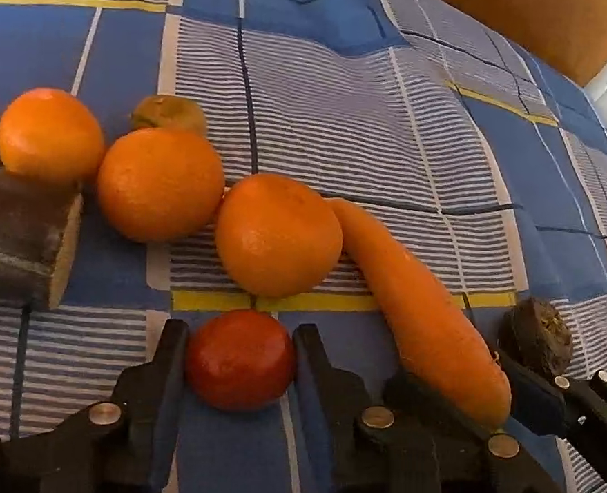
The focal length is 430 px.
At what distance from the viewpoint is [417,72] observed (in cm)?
23.1

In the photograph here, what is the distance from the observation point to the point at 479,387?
128 millimetres

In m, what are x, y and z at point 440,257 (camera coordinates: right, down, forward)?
(0.062, 0.006, 0.186)

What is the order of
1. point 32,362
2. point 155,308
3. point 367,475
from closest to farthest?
point 367,475 → point 32,362 → point 155,308

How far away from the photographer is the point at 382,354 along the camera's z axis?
0.490 feet

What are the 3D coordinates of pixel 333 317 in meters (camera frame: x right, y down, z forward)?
(0.011, 0.025, 0.149)

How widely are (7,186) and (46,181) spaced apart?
0.012 m

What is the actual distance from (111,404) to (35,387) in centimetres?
3.8

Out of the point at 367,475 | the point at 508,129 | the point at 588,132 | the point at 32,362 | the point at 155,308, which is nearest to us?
the point at 367,475

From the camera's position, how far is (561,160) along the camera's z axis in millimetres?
304

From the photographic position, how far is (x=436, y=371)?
13.3 centimetres

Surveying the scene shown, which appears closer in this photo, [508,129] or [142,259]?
[142,259]

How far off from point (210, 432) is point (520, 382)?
0.370 feet

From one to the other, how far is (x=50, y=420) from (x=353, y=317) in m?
0.106

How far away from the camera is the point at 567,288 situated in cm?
22.4

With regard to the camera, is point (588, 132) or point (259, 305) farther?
point (588, 132)

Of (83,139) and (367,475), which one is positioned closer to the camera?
(367,475)

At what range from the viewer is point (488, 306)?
185 millimetres

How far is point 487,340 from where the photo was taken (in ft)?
0.573

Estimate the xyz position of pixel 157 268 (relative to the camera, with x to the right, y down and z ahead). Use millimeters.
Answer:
(-46, 8, 131)

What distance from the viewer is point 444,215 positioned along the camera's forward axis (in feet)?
0.665

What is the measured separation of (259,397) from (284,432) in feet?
0.066

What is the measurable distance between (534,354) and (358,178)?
0.366 feet
